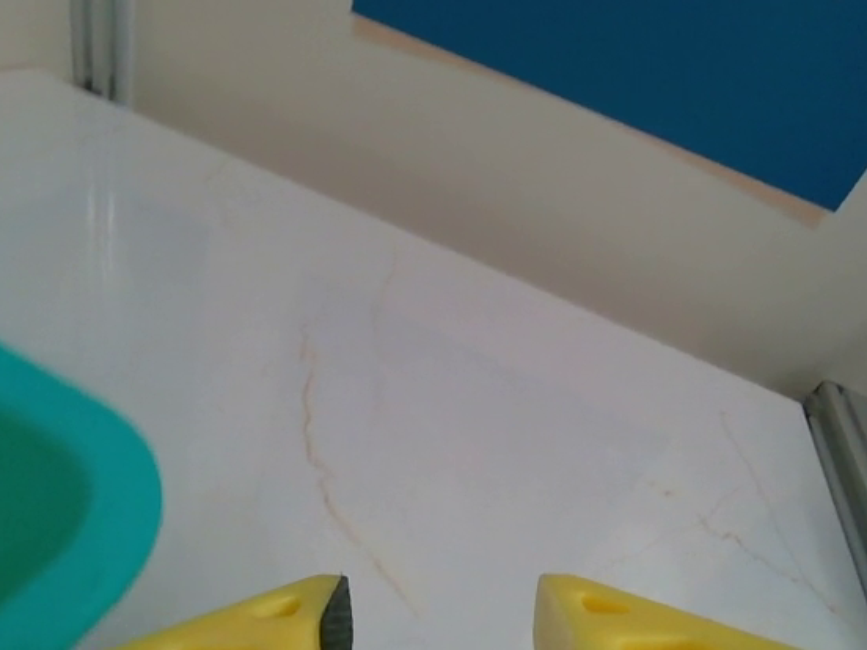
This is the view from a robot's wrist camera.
Tell me whether the jaws would still fall short of the teal basket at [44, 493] once pushed 17 mm along their axis.

Yes.

Is the teal basket positioned to the left or right of the gripper in this frame? Tell me briefly.

Should be left.

